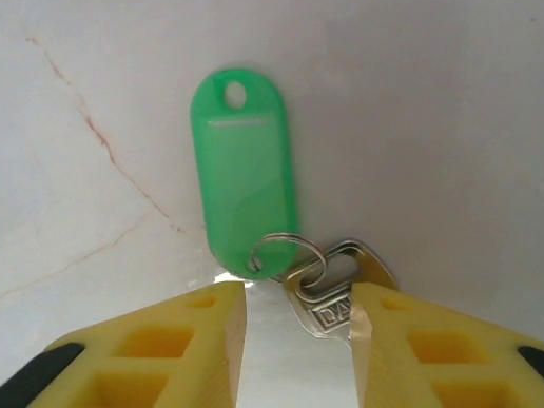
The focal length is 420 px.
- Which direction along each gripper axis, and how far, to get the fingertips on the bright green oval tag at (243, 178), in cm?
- 1.3 centimeters to the left, 2.6 centimeters up, 1.1 centimeters forward
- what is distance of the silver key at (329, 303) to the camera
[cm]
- 9.7 centimeters
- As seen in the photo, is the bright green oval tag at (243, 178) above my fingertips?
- yes
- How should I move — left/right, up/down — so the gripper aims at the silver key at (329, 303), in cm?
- 0.7 centimeters to the right, 0.2 centimeters down
